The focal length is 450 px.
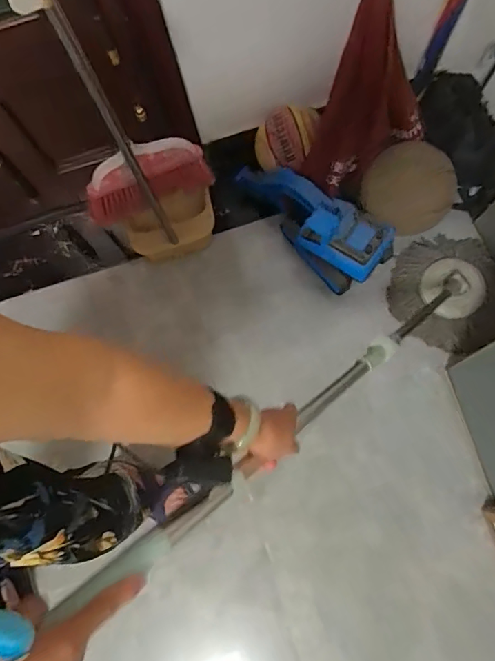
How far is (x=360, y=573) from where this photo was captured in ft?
3.526

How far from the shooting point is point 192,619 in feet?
3.557

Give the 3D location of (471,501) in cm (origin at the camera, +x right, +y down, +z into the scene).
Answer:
(53.1, 40.7, 106.8)

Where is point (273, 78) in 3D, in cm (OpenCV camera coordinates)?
(6.4, -62.8, 112.1)

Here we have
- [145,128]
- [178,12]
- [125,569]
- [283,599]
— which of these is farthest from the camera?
[145,128]

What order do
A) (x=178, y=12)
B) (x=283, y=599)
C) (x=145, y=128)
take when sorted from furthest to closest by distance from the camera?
(x=145, y=128) → (x=283, y=599) → (x=178, y=12)

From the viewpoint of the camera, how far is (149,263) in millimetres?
1313

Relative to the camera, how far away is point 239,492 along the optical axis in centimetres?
107.6

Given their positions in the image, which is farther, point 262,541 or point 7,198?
point 7,198

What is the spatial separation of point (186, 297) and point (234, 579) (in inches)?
29.27

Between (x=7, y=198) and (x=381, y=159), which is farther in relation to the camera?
(x=7, y=198)

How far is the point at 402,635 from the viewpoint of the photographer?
101.0 centimetres

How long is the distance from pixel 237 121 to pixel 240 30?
0.296 meters

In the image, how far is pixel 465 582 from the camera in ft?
3.328

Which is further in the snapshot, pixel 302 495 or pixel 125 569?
pixel 302 495

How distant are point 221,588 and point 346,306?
2.555ft

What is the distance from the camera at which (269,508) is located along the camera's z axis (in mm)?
1085

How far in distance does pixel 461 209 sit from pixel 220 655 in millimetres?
1310

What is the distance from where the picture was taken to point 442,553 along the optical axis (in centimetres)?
104.9

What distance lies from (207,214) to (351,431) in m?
0.692

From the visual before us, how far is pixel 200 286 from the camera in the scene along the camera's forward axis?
4.247 ft

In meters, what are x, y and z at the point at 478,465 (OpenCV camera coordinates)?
(0.560, 0.327, 1.092)

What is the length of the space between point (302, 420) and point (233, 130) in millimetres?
963
